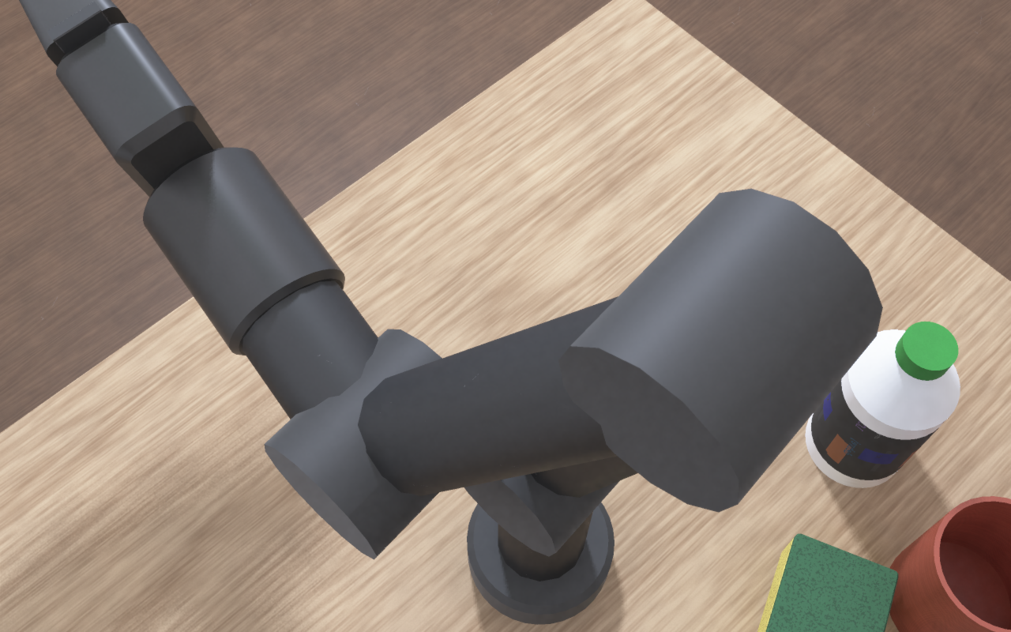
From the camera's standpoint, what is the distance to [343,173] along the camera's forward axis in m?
1.68

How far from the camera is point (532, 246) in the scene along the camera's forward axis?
30.82 inches

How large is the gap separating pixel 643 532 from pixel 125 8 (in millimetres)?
1514

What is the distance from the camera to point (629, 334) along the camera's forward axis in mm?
304

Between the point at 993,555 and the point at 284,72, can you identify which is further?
the point at 284,72

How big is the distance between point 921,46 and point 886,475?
133.1cm

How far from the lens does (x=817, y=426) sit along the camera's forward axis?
2.256ft

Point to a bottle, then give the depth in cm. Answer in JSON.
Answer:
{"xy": [885, 405], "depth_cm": 60.9}

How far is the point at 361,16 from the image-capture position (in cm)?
182.8

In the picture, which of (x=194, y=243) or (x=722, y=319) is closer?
(x=722, y=319)

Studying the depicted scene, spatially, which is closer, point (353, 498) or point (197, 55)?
point (353, 498)

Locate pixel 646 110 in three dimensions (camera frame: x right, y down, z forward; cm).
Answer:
(11.0, -16.0, 84.2)

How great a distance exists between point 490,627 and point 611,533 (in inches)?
3.69

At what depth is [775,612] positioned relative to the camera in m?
0.62

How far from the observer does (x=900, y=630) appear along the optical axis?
2.142 ft

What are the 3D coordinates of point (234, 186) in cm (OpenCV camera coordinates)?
(-11.9, -5.7, 47.3)

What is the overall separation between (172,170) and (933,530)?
1.475 ft

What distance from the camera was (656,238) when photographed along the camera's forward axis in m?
0.79
